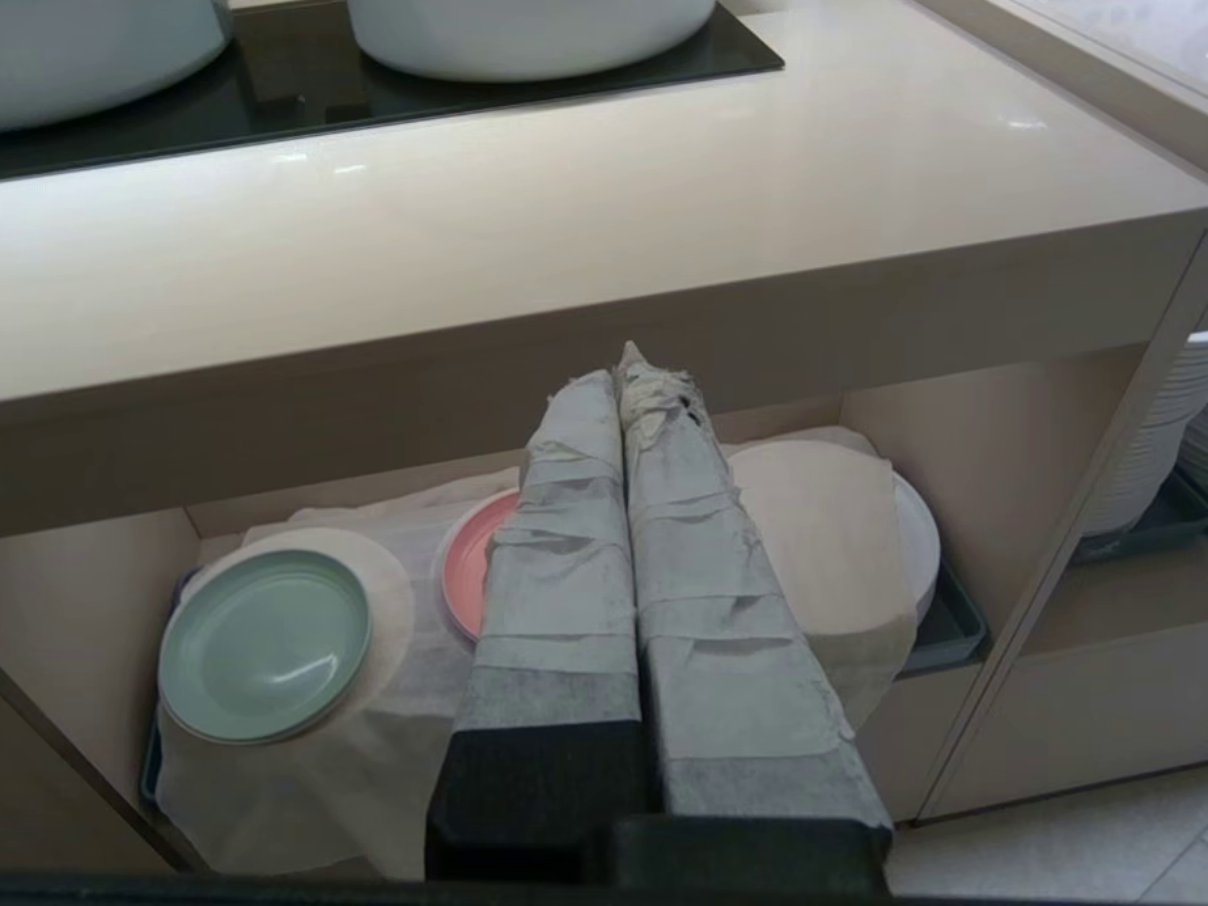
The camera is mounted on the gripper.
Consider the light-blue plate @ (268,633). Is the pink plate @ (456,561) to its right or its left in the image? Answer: right
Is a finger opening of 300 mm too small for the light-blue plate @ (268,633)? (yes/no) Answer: No.
